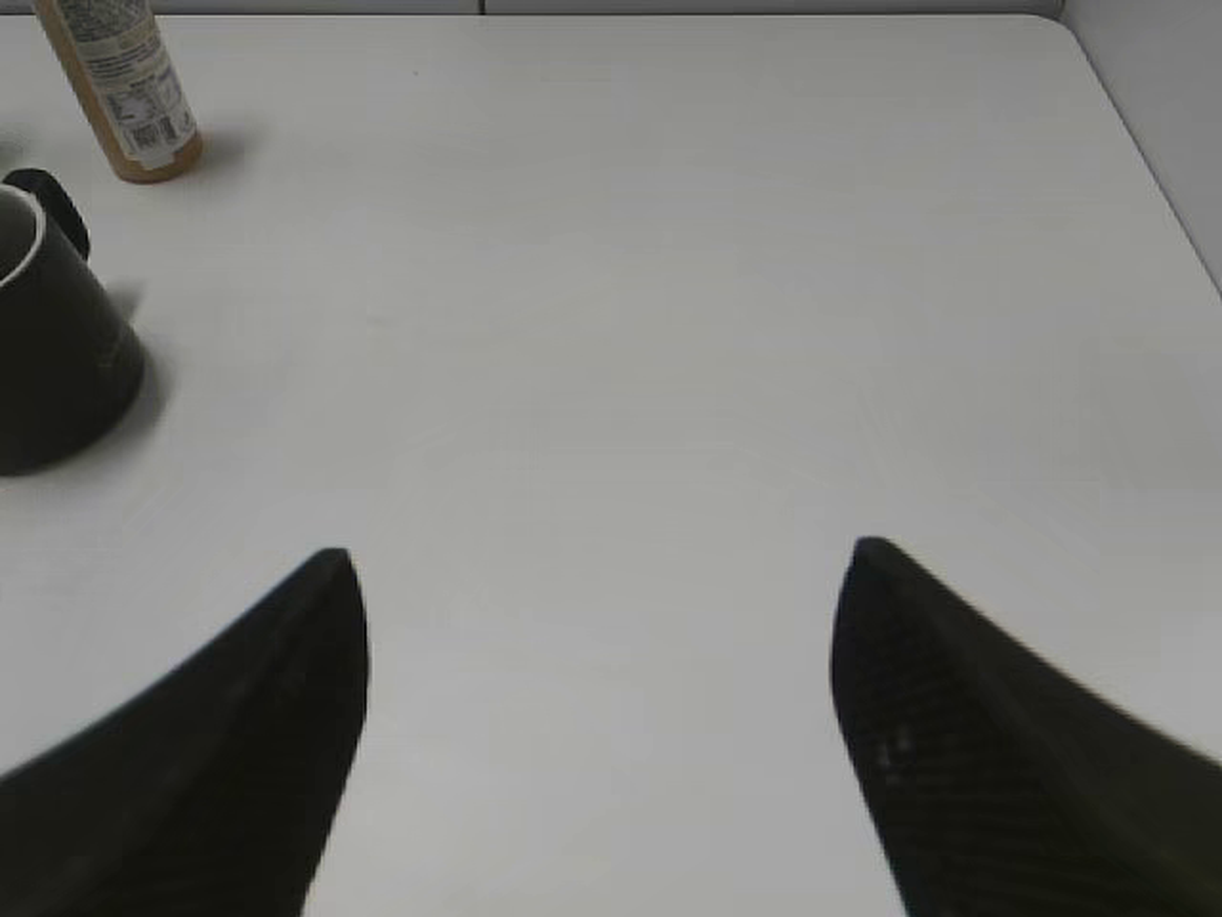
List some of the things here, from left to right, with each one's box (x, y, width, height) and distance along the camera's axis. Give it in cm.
- dark gray mug: [0, 170, 143, 304], 37.7 cm
- brown bottle: [32, 0, 170, 183], 46.9 cm

